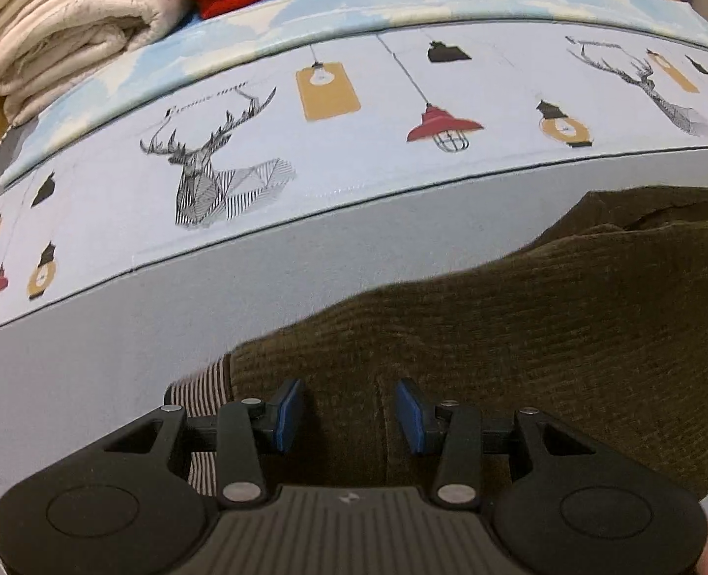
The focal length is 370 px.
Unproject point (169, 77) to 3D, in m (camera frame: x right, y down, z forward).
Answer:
(-0.290, -0.334, 0.456)

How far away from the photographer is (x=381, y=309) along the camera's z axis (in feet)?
0.529

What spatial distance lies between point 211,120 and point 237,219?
17.5 centimetres

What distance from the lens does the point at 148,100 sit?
44.8 centimetres

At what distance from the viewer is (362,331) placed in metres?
0.158

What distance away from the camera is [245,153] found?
0.344m

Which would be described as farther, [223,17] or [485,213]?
[223,17]

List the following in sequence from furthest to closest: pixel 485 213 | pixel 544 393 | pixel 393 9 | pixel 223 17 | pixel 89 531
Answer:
pixel 223 17 > pixel 393 9 > pixel 485 213 > pixel 544 393 > pixel 89 531

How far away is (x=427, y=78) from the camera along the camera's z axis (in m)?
0.368

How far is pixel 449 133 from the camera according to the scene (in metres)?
0.321

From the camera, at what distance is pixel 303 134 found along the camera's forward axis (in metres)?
0.344

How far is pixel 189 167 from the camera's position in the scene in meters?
0.350

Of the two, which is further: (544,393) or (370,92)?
(370,92)

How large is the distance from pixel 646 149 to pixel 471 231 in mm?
265

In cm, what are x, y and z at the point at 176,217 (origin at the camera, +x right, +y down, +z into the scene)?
(-17.0, -6.8, 31.8)

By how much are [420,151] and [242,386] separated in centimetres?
25.7

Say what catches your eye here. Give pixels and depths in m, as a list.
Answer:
- grey sheet [115, 353]: 0.263 m

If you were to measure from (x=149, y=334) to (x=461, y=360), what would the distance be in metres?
0.243
